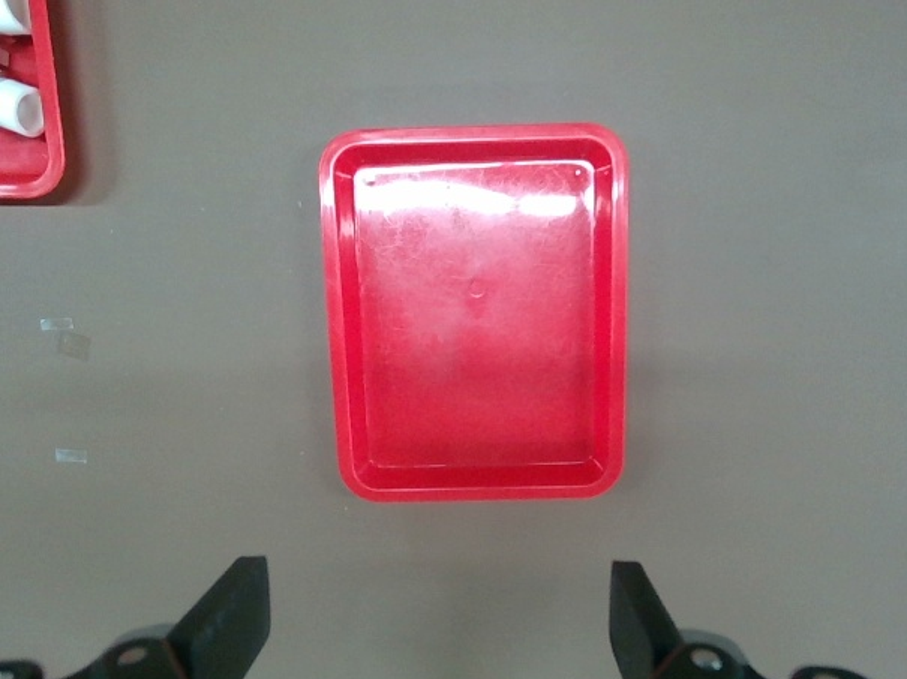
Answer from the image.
The TCP must translate sideways to align with the tray at 474,240, by 0.6 cm to the right.
Pointing the TCP at the tray at 474,240 means moving it in the image up.
Along the tool axis, the tray at 474,240 sits beyond the tool tip by 38.3 cm.
